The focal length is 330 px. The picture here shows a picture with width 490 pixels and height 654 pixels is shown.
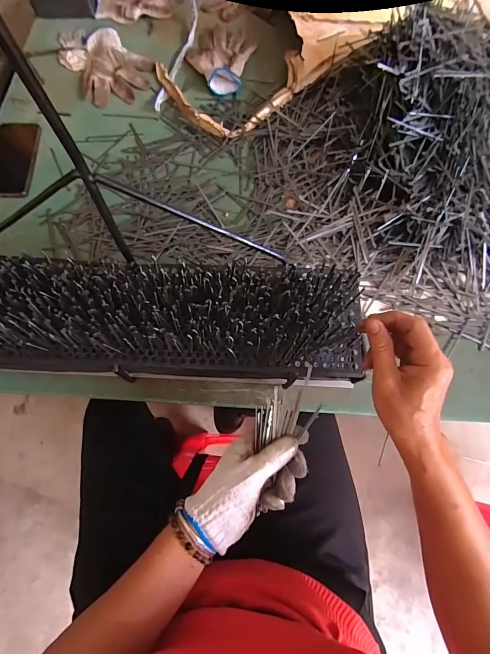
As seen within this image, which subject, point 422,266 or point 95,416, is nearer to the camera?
point 422,266

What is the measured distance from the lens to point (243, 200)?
584mm

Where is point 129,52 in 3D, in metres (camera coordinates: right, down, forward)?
(-0.243, -0.576, 0.686)

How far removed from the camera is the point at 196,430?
106.1 centimetres

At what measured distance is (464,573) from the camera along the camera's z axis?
11.01 inches

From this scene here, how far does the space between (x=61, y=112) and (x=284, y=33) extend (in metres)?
0.508

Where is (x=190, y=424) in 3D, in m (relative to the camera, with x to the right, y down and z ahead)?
(-0.177, 0.316, 1.056)

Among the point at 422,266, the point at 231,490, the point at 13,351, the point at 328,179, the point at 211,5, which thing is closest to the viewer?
the point at 231,490

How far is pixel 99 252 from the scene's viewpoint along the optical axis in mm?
548

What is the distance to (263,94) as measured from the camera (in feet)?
2.215

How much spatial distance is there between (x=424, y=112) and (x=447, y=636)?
0.687 m

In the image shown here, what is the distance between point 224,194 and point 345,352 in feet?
1.189

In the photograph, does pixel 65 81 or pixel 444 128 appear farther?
pixel 65 81

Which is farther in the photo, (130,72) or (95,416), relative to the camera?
(130,72)

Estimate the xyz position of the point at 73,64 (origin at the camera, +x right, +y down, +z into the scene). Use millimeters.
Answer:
(-360, -551, 684)

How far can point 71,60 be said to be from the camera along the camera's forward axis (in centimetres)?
68.7

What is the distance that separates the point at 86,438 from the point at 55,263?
0.321m

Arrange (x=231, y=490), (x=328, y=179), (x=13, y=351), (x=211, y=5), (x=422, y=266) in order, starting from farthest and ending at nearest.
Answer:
(x=211, y=5), (x=328, y=179), (x=422, y=266), (x=13, y=351), (x=231, y=490)

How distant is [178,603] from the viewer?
0.988ft

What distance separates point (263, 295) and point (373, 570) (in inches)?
39.98

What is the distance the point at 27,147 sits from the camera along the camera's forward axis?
0.624 m

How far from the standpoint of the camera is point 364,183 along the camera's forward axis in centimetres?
55.0

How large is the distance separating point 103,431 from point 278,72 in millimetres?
812
